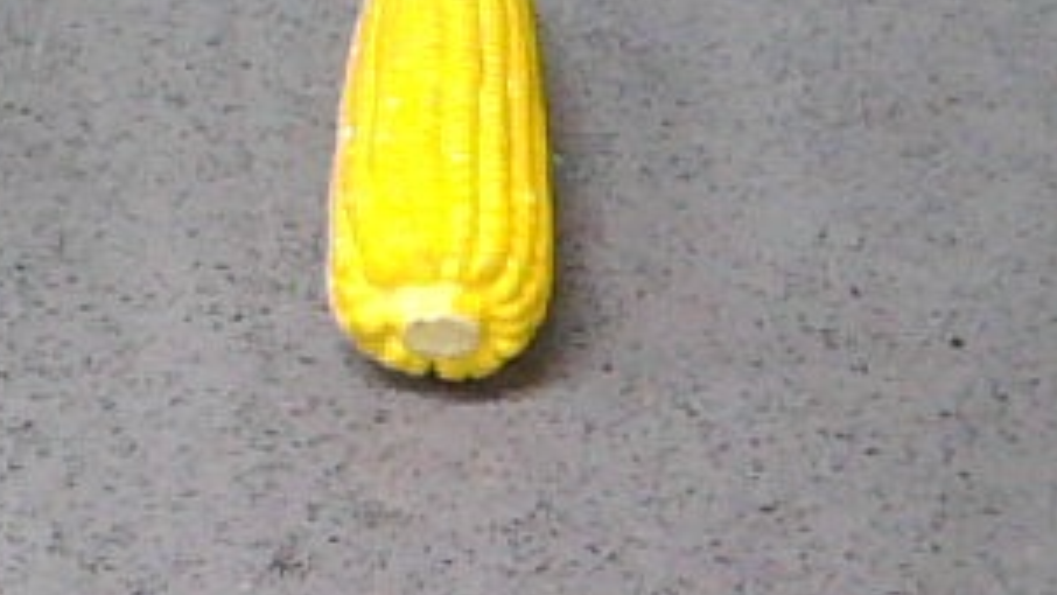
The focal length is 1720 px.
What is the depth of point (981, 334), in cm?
41.0
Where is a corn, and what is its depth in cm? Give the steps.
Position in the image: (439, 243)
Edges: (341, 131), (544, 131)
Span in pixels = 544 − 341 = 203 px
Physical span ≈ 4.7 cm
Distance from the camera = focal length × physical span ÷ span in pixels = 1720 × 4.7 ÷ 203 = 39.8 cm
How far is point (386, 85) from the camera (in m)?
0.406
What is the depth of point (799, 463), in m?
0.383
